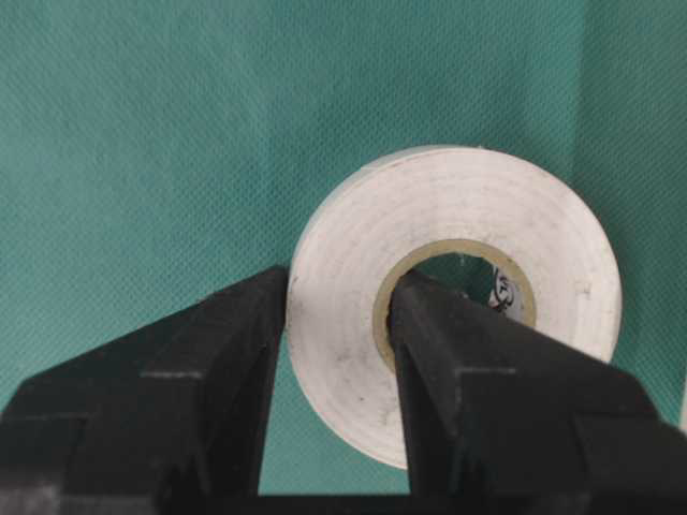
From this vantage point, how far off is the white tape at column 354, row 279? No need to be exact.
14 centimetres.

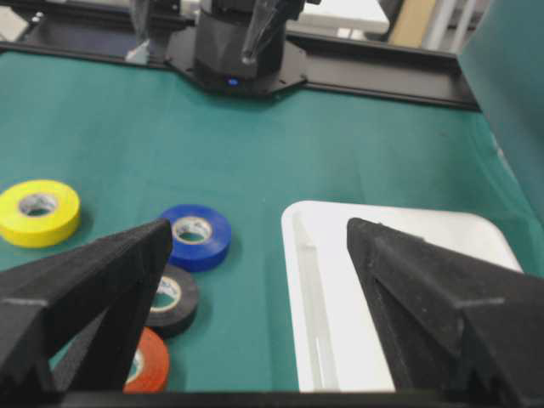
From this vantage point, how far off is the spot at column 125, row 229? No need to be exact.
52 centimetres.

